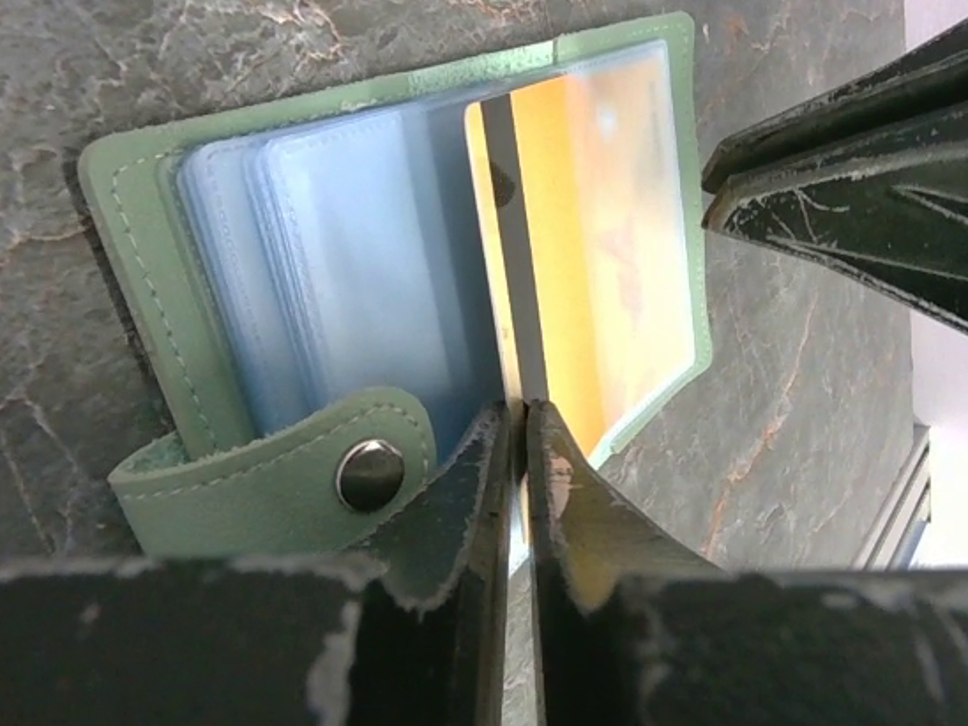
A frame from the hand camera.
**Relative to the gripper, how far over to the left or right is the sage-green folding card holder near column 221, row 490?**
Something like 37 mm left.

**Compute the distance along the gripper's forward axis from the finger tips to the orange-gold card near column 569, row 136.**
About 55 mm along the axis.

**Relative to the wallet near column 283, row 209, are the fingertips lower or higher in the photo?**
In the photo, the fingertips appear lower than the wallet near column 283, row 209.

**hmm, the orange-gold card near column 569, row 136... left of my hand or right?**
Right.

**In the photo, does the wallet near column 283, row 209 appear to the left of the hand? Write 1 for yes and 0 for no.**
1

